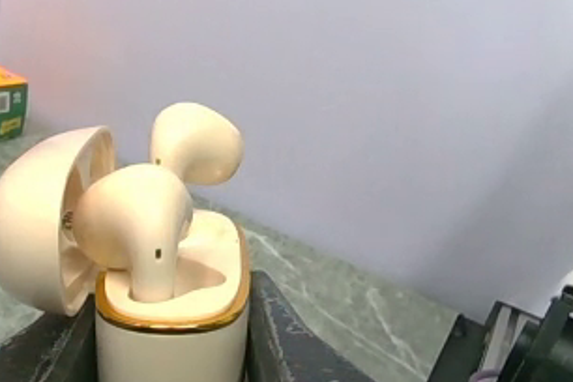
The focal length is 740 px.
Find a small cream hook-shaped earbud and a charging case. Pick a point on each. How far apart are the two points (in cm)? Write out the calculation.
Small cream hook-shaped earbud: pixel (130, 221), depth ≈ 10.2 cm
Charging case: pixel (171, 356), depth ≈ 9.9 cm
Gap across the image ≈ 1.9 cm
Depth gap = 10.2 - 9.9 = 0.3 cm
Straight-line distance = sqrt(gap across the image^2 + depth gap^2) = sqrt(1.9^2 + 0.3^2) = 1.9 cm
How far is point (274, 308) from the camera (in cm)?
11.8
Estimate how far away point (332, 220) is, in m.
0.832
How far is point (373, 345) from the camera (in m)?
0.641
